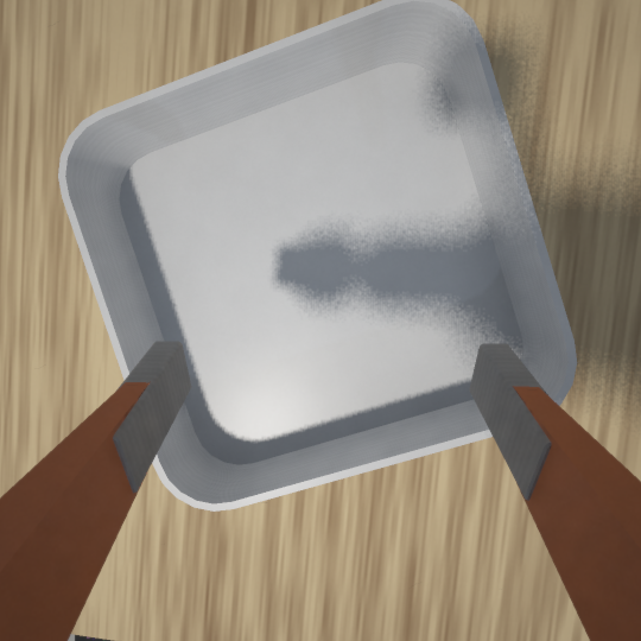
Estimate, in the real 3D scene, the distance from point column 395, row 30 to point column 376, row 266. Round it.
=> 0.12 metres
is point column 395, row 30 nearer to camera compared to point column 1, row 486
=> Yes
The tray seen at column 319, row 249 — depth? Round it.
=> 0.22 metres
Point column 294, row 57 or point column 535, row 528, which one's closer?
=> Point column 294, row 57
